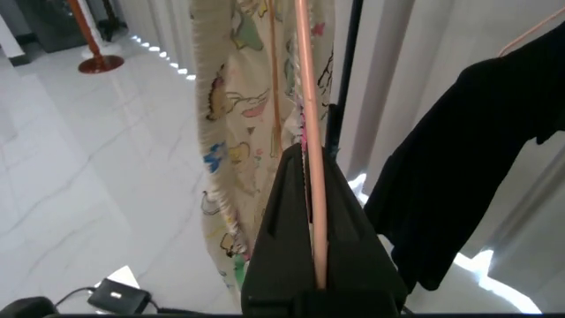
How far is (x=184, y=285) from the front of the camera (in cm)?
114.0

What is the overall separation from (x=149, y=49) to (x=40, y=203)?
5.836ft

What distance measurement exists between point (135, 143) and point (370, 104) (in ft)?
4.600

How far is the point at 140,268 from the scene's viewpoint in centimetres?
118.1

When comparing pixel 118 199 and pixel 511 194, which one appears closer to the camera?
pixel 511 194

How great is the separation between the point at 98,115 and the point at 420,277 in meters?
2.149

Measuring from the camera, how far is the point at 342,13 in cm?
108.5

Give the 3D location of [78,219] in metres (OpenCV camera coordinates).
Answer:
(-0.981, 0.287, 1.356)

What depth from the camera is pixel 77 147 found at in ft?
5.693

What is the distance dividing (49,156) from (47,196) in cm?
34.4

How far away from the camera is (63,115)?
6.462 feet

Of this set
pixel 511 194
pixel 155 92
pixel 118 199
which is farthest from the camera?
pixel 155 92

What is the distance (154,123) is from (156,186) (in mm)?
588

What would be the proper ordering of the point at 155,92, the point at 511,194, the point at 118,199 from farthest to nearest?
the point at 155,92 > the point at 118,199 > the point at 511,194

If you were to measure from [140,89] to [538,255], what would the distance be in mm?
2495

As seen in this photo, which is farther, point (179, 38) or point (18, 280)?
point (179, 38)

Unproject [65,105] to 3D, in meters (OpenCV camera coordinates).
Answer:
(-1.584, -0.403, 2.059)

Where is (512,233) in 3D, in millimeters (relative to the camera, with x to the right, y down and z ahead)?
(836, 265, 1009)

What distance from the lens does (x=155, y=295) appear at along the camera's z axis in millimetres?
1100

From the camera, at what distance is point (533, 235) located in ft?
3.140

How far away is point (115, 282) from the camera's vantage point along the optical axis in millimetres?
1109

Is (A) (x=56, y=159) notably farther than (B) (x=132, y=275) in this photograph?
Yes

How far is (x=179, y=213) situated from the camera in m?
1.392
